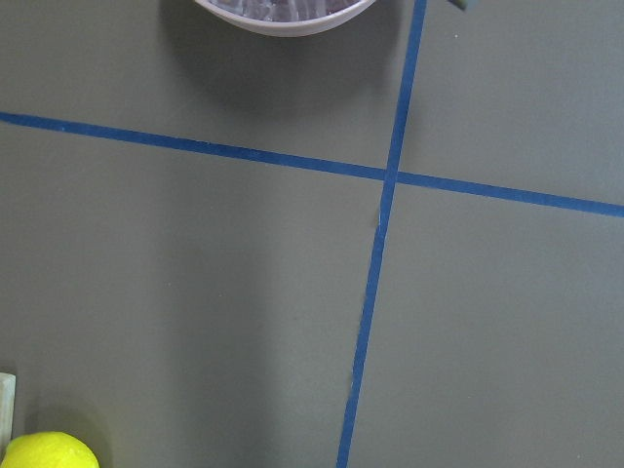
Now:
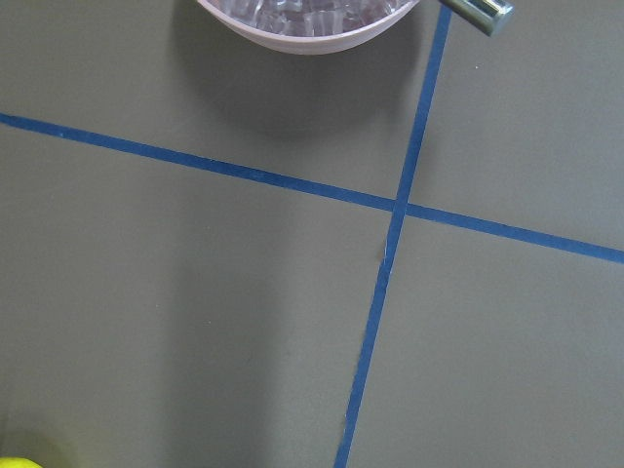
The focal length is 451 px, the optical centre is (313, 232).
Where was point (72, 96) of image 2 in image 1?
[69, 90]
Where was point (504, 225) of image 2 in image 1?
[489, 186]
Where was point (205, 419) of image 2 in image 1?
[223, 384]
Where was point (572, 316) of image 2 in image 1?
[556, 266]
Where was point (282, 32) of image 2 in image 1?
[267, 17]
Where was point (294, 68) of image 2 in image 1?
[281, 49]
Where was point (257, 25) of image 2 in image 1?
[243, 11]
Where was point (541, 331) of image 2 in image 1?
[528, 282]
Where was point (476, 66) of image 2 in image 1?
[455, 35]
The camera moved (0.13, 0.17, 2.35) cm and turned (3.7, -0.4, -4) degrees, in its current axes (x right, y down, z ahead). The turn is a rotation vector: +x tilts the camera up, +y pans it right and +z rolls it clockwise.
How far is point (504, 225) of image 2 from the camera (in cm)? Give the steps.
Same point in image 1: (489, 186)
Lens distortion: small
Corrected for the turn = (489, 186) rotated by (-3.7, 0.4, 4) degrees = (494, 228)
Parallax in x = 494 - 504 = -10 px
Pixels from centre = 494 - 313 = 181 px
Depth = (focal length × move right - pixels from centre × move ahead) / parallax = (451 × 0.13 - 181 × 2.35) / (-10) = (58.63 - 425.35) / (-10) = -366.72 / (-10) = 36.7 cm
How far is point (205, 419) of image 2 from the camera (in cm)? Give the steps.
Same point in image 1: (223, 384)
Lens distortion: small
Corrected for the turn = (223, 384) rotated by (-3.7, 0.4, 4) degrees = (213, 410)
Parallax in y = 410 - 419 = -9 px, too small to triangulate
Depth by eye ≈ 37.6 cm
